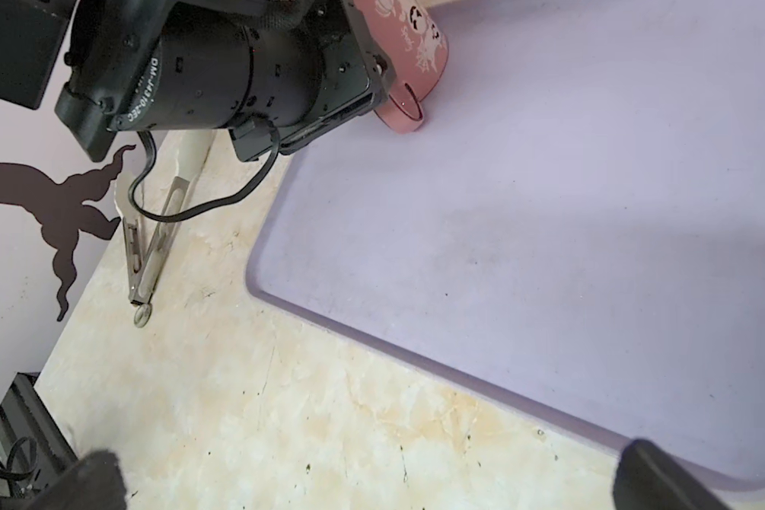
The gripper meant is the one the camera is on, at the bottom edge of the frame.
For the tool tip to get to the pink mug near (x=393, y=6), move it 13mm to the right, 34mm up and 300mm forward.
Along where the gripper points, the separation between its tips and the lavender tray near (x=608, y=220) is 180mm.
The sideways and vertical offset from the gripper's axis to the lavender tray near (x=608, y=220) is 128mm to the right and 52mm down.
